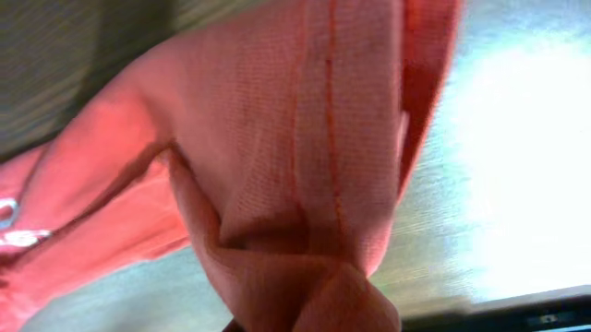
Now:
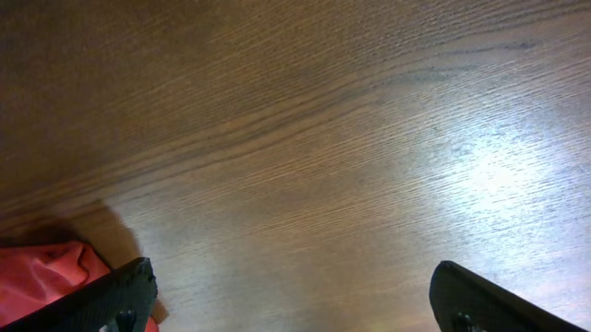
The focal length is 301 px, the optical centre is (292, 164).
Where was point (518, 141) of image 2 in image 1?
[535, 32]
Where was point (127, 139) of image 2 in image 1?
[44, 65]
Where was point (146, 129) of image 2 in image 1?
[61, 50]
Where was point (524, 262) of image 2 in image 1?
[541, 202]
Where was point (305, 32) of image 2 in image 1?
out of view
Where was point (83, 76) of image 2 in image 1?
out of view
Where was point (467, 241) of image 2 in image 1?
[467, 177]
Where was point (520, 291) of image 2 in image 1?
[534, 239]
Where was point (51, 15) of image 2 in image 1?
out of view
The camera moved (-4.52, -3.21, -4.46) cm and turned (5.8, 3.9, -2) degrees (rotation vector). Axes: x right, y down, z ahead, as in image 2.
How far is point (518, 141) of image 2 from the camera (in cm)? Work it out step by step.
Same point in image 1: (535, 32)
Lens distortion: small
Without the rotation = (535, 32) rotated by (-5.8, -3.9, 2) degrees = (499, 80)
Parallax in y = 80 - 141 = -61 px
Pixels from centre = 80 - 164 = -84 px
Depth = (focal length * move down - pixels from centre * move ahead) / parallax = (301 * (-3.21) - (-84) * (-4.46)) / (-61) = (-966.21 - 374.64) / (-61) = -1340.85 / (-61) = 22.0 cm
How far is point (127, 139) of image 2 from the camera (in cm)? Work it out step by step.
Same point in image 1: (44, 65)
Lens distortion: small
Without the rotation = (44, 65) rotated by (-5.8, -3.9, 2) degrees = (19, 84)
Parallax in x = 19 - 127 = -108 px
Pixels from centre = 19 - 292 = -273 px
Depth = (focal length * move right - pixels from centre * move ahead) / parallax = (301 * (-4.52) - (-273) * (-4.46)) / (-108) = (-1360.52 - 1217.58) / (-108) = -2578.1 / (-108) = 23.9 cm
